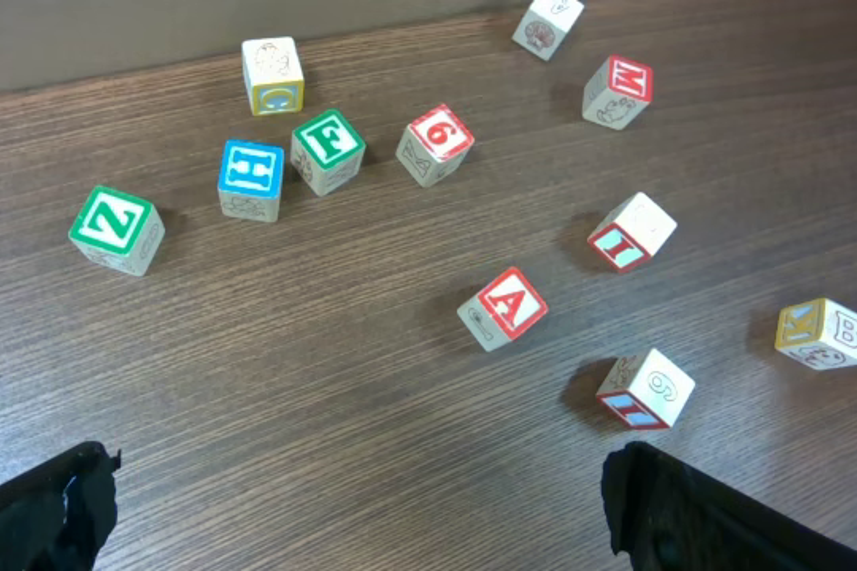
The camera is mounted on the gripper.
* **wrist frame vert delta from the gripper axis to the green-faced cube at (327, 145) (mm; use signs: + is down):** -18
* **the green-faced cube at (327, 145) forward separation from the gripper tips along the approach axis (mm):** 211
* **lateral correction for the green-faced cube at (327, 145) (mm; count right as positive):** -22
